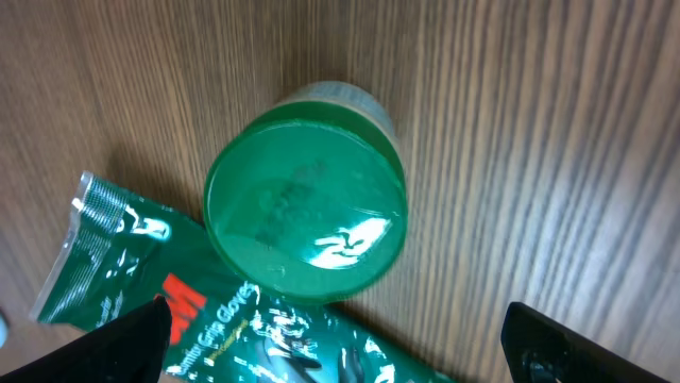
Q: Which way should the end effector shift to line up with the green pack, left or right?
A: Left.
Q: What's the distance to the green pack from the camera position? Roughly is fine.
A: 21 centimetres.
